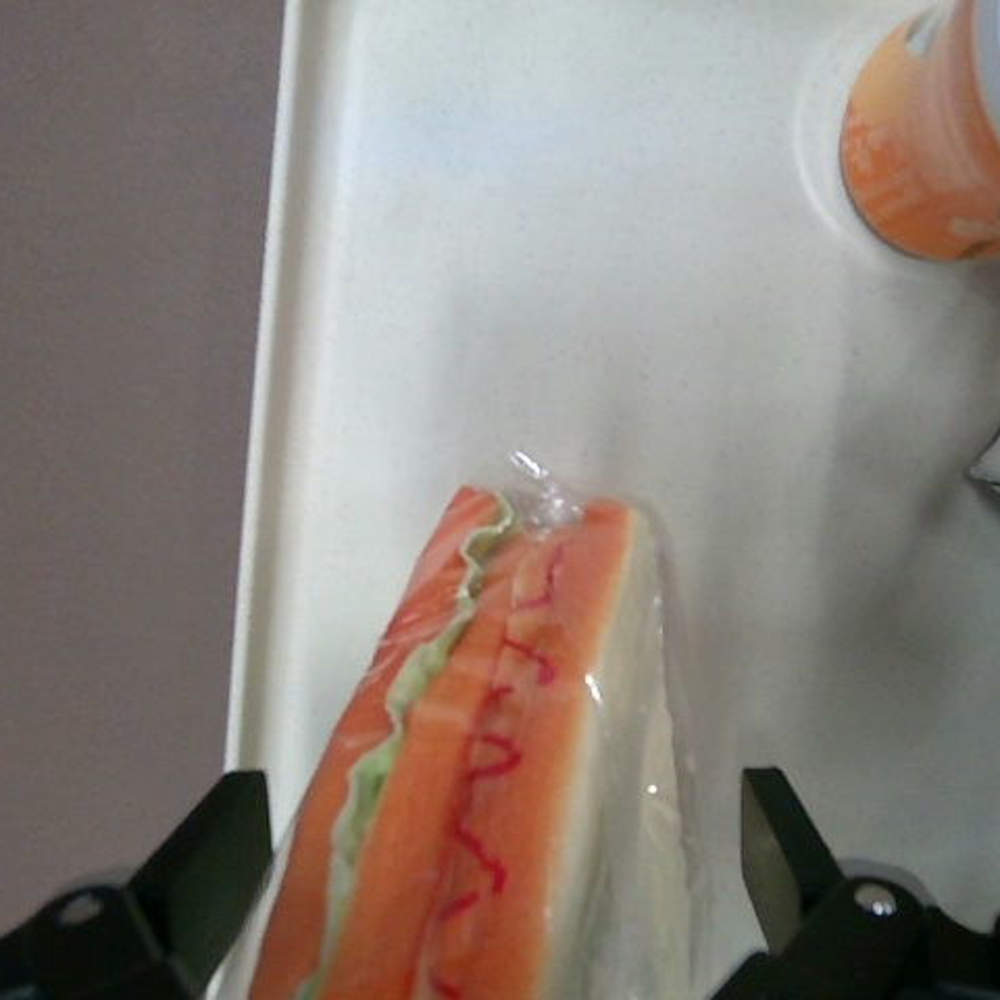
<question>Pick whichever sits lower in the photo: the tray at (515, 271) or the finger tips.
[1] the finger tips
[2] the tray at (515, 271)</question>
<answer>[1]</answer>
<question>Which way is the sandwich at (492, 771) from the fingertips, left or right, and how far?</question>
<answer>left 0.1 cm</answer>
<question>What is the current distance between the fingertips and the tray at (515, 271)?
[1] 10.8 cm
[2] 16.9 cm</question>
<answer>[1]</answer>
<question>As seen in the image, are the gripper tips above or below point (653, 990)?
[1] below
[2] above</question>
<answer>[2]</answer>
